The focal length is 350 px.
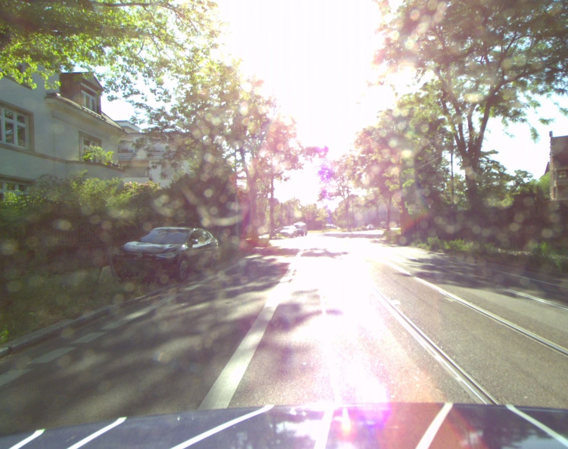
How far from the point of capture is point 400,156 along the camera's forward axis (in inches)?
990

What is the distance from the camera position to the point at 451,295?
764 centimetres

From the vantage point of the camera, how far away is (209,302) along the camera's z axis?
328 inches

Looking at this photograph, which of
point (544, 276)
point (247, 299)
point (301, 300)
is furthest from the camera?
point (544, 276)

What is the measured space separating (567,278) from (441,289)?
3704 mm

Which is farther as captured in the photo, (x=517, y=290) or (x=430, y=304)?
(x=517, y=290)

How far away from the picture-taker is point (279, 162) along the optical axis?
40.2 metres

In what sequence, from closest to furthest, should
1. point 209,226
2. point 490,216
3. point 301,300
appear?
point 301,300 → point 490,216 → point 209,226

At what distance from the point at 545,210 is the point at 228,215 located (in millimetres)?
26296

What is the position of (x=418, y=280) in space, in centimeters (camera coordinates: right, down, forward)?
(401, 166, 983)

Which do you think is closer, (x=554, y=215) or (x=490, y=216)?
(x=554, y=215)

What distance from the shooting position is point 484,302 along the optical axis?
22.4 feet

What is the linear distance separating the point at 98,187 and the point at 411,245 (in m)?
19.3

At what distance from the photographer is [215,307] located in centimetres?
777

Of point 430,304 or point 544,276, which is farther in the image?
point 544,276

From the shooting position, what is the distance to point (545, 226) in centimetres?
1428

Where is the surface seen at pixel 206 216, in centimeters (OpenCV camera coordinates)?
(-576, -61, 2833)

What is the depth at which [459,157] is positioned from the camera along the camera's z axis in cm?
1403

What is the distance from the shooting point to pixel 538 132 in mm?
15742

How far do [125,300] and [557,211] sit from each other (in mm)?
16062

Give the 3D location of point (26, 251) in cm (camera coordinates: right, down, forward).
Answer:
(-709, 79, 1093)

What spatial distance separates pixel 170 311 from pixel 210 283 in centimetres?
346

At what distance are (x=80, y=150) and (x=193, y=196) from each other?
793cm
